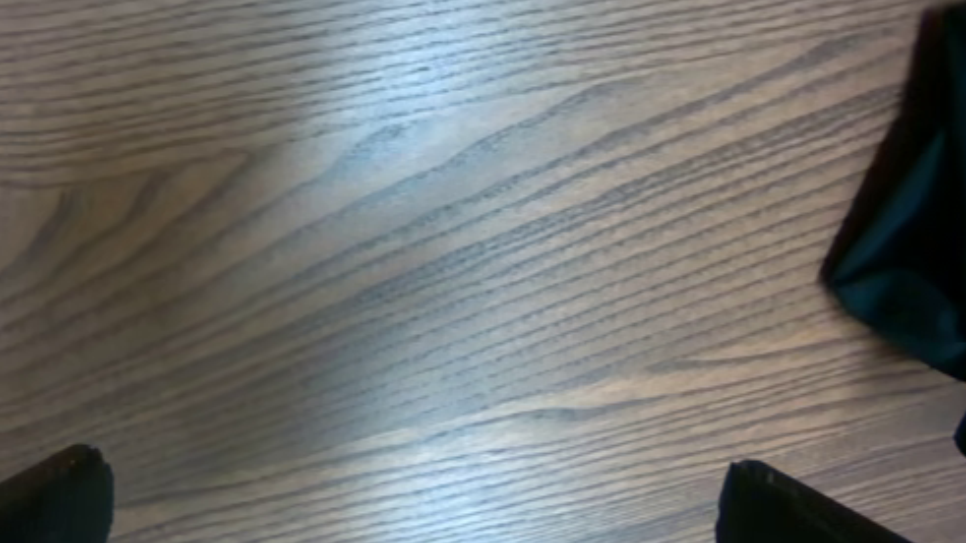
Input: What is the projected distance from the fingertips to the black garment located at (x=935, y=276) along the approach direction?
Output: 0.161 m.
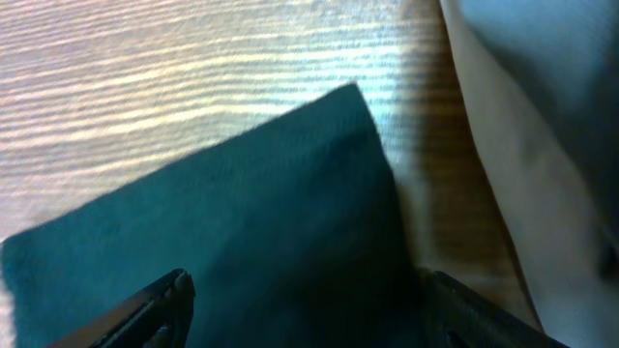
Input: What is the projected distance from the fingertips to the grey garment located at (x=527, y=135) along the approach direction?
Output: 0.023 m.
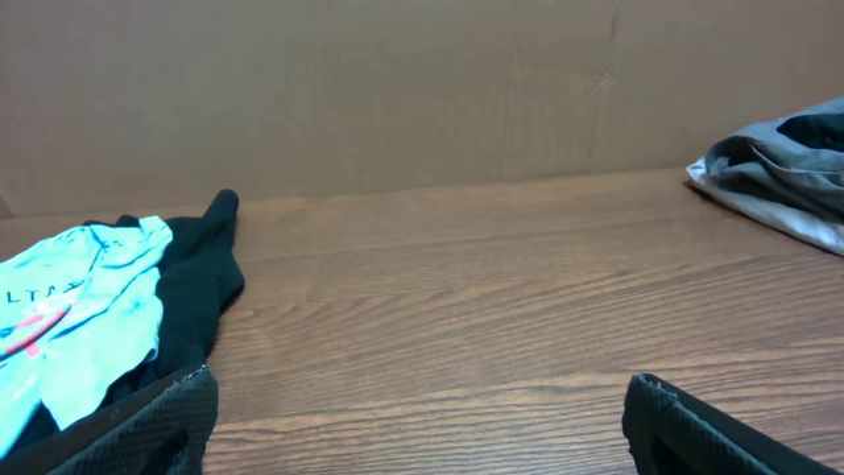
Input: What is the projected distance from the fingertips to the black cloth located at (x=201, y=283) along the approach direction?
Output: 0.244 m.
